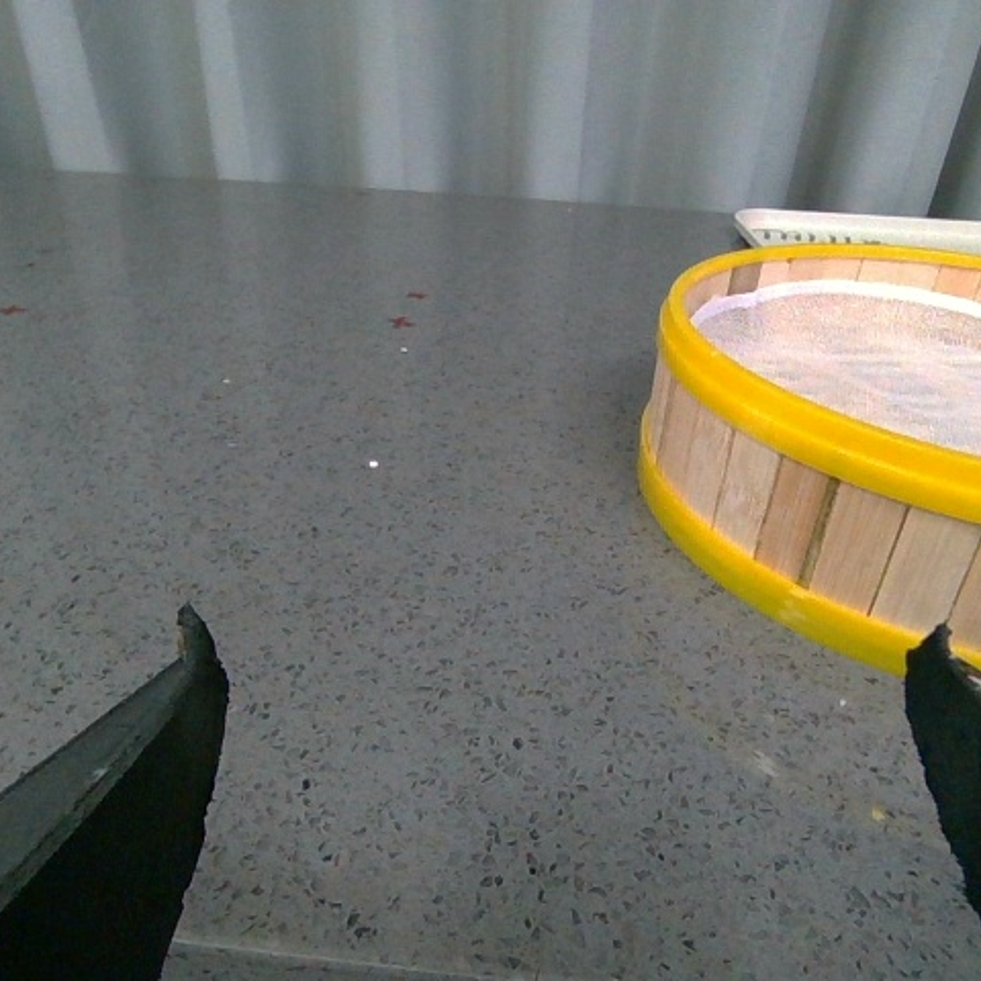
Operator: In this picture, the round wooden-slat steamer basket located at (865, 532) is left of the gripper or right? Reply in plain English.
Robot: right
Operator: Depth estimate for the round wooden-slat steamer basket, please. Use cm. Reply in plain English.
Robot: Approximately 22 cm.
